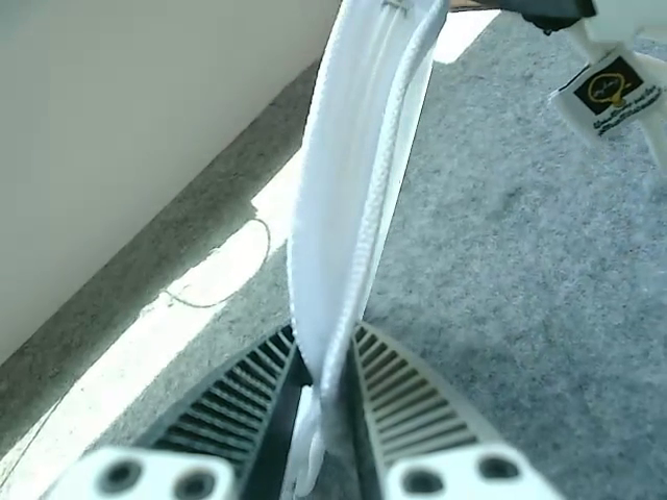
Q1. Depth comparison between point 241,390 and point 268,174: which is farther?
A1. point 268,174

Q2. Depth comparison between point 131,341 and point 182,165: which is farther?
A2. point 182,165

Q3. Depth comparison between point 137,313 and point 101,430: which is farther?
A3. point 137,313

